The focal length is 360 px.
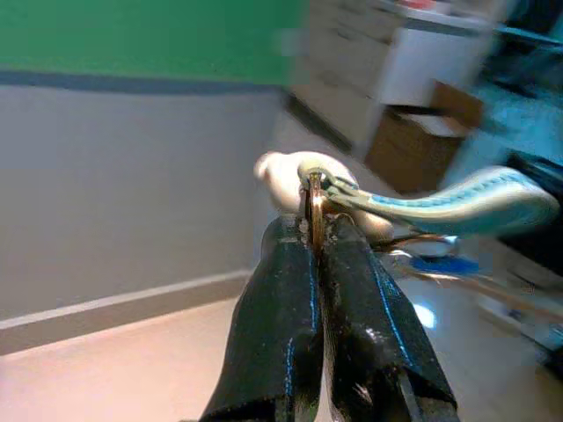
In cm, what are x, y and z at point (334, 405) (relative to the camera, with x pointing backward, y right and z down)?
(-6.5, 1.0, 3.6)

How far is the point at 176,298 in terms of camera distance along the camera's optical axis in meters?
0.87

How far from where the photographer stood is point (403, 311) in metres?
0.06

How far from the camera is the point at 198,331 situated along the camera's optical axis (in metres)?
0.88

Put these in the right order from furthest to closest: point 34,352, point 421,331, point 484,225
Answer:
point 34,352, point 484,225, point 421,331

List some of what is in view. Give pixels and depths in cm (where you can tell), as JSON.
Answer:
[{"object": "pale blue-and-white strap", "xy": [457, 200]}, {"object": "thin brass-coloured key ring", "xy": [314, 212]}, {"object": "rounded white fob", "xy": [286, 180], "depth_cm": 9.5}]

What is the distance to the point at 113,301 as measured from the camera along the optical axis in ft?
2.65

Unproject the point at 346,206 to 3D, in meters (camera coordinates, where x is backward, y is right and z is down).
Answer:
(-0.090, 0.016, 0.000)

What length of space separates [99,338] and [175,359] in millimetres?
188

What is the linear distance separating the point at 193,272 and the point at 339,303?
2.753 feet

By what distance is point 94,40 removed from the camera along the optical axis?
0.49m

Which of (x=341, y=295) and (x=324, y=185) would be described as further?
(x=324, y=185)

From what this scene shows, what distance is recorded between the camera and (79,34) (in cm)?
47.7

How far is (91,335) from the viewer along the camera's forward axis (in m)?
0.83

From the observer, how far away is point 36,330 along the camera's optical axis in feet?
2.49

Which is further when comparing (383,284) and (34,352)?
(34,352)

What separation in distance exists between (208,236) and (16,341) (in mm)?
451
